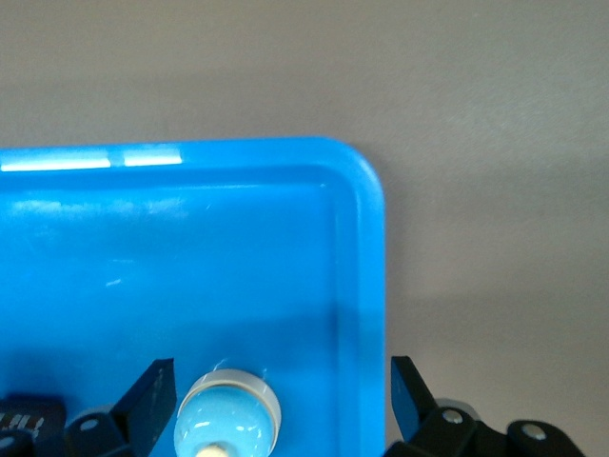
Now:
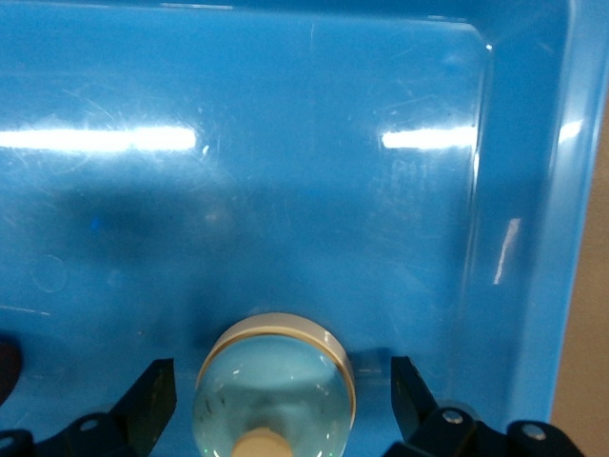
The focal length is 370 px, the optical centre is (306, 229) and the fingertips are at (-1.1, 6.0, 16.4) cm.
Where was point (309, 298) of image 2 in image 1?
[255, 360]
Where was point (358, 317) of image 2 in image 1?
[285, 374]
